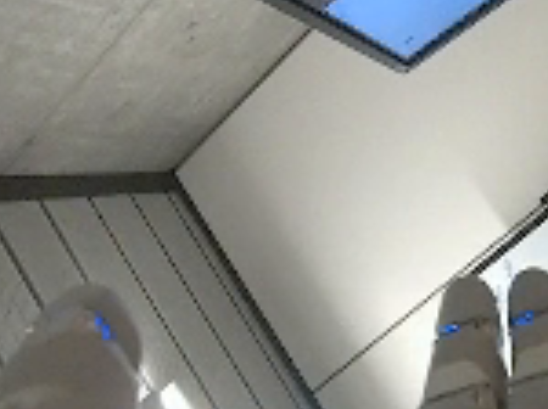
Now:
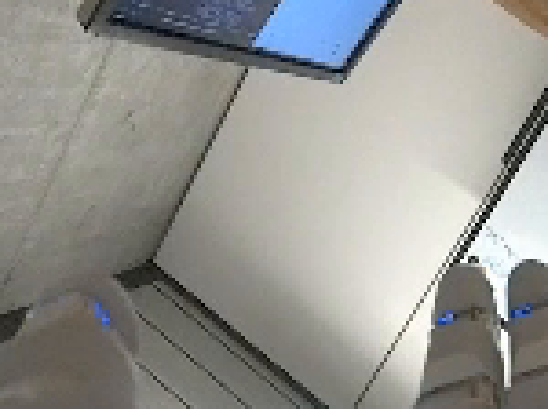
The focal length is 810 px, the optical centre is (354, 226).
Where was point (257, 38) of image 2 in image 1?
[331, 4]
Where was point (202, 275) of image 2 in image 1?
[217, 203]
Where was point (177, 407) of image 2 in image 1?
[157, 328]
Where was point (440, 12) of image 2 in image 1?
[522, 38]
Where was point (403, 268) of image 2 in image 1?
[411, 269]
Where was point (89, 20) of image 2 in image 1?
out of view
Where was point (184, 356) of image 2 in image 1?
[177, 276]
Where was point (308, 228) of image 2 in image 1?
[333, 195]
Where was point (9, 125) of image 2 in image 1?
out of view
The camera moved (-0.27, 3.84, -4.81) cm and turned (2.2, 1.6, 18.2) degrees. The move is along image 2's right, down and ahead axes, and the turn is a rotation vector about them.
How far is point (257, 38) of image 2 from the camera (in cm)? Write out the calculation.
In image 1: (331, 4)
Lens distortion: small, but non-square pixels can throw off triangulation
Depth by eye ~ 111.0 cm
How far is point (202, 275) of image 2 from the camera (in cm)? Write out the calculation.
In image 1: (217, 203)
Lens distortion: small
With the camera's turn undone = (217, 203) rotated by (-2.2, -1.6, -18.2) degrees = (198, 281)
Disparity in y = 281 - 275 = 6 px, too small to triangulate
Depth by eye ~ 286.8 cm
